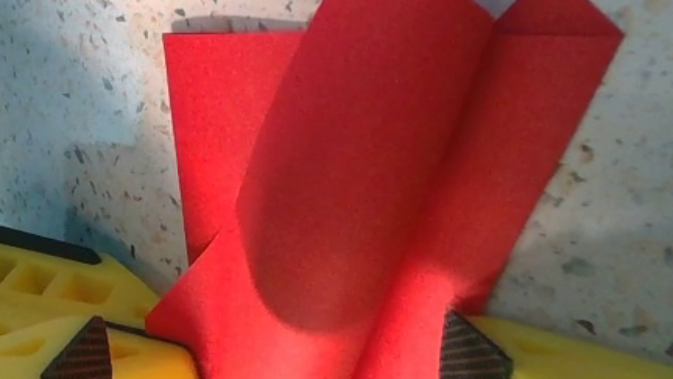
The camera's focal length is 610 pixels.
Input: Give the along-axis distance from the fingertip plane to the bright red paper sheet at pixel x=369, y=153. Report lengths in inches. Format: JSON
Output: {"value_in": 0.3}
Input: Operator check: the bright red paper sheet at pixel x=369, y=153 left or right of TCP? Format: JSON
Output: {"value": "right"}
